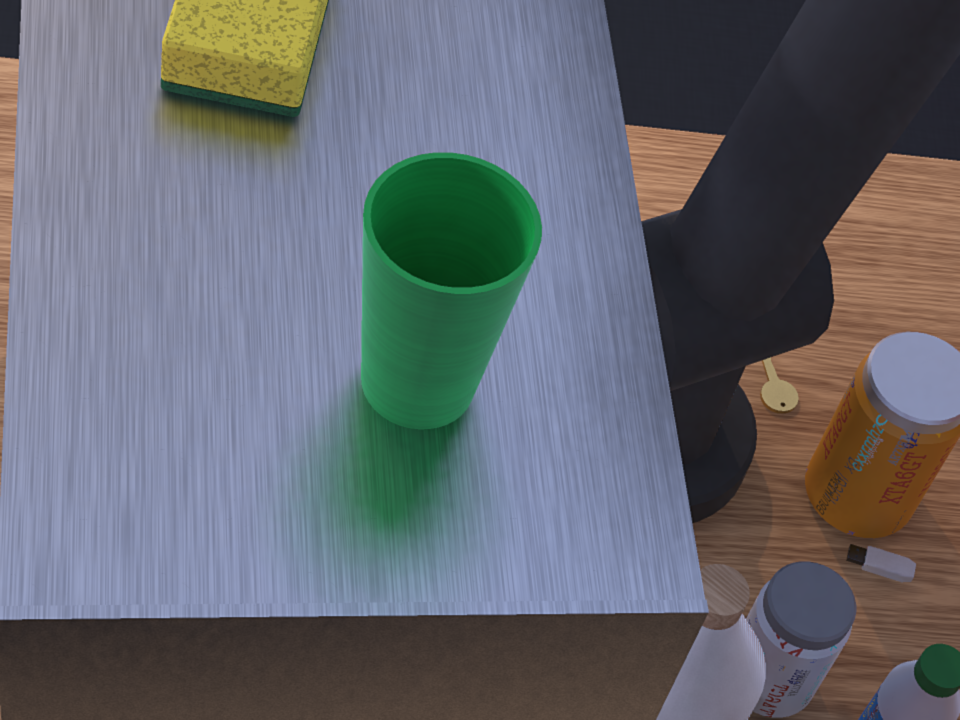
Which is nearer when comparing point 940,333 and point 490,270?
point 490,270

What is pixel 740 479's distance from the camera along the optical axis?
1.480 metres

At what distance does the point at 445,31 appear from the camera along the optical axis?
1082mm

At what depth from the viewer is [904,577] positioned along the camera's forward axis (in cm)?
147.9

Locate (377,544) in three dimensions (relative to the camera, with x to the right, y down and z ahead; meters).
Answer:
(-0.043, 0.078, 0.904)

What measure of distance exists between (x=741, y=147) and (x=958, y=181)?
56.2 cm

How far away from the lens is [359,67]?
1059 mm

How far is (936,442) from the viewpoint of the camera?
4.592ft

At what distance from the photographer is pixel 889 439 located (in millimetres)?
1402

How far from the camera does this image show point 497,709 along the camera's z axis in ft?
3.177

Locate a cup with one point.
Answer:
(447,245)

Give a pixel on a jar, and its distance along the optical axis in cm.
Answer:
(800,633), 132.3 cm

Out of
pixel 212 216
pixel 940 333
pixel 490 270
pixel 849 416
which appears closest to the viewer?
pixel 490 270

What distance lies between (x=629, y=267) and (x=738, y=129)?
22.9 cm

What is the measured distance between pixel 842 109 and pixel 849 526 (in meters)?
0.449

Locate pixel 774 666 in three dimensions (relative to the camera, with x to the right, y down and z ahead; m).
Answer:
(0.187, 0.194, 1.354)

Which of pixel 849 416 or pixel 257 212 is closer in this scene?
pixel 257 212

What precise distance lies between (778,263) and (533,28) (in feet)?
0.825

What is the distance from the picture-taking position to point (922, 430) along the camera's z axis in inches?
54.74
